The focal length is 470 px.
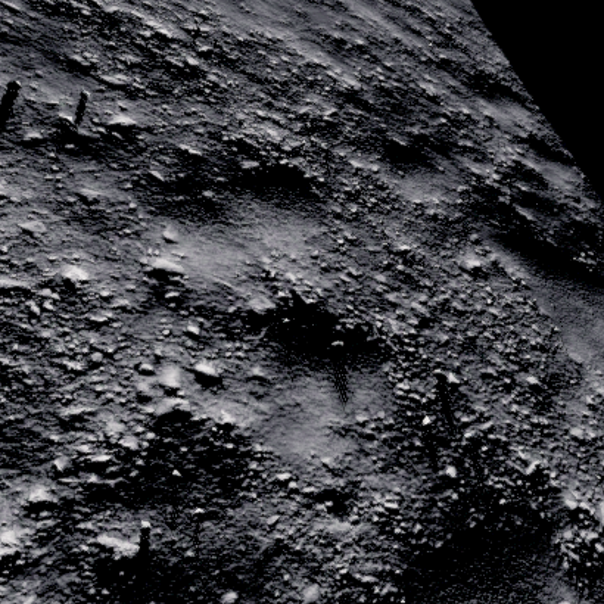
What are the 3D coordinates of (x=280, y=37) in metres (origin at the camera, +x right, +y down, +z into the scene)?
(-0.17, -2.18, 3.83)

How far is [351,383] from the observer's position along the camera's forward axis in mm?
2218

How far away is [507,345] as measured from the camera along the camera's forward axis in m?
2.86

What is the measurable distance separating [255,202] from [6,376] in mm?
1480

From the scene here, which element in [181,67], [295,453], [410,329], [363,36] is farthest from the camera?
[363,36]

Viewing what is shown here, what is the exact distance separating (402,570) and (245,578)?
0.63m

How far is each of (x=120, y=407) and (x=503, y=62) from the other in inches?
256

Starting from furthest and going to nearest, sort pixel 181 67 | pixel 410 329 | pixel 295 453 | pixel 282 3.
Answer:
pixel 282 3
pixel 181 67
pixel 410 329
pixel 295 453

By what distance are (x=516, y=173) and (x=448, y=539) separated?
350cm

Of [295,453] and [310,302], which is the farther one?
[310,302]

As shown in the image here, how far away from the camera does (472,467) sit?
224 cm

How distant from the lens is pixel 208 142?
2.75m

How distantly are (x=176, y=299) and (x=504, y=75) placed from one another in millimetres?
5627

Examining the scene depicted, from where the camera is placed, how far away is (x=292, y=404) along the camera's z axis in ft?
6.66

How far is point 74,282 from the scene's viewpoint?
193 cm

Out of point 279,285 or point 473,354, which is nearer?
point 279,285

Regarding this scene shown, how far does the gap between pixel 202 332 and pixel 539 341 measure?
7.24ft

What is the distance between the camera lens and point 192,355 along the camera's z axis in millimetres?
1964

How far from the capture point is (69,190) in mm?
2162

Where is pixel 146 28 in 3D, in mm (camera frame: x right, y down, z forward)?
(-1026, -1816, 3110)

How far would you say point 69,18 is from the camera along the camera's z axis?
9.31 ft

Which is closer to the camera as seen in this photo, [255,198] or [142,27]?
[255,198]

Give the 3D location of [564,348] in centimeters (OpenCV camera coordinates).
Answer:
(175, 30, 310)
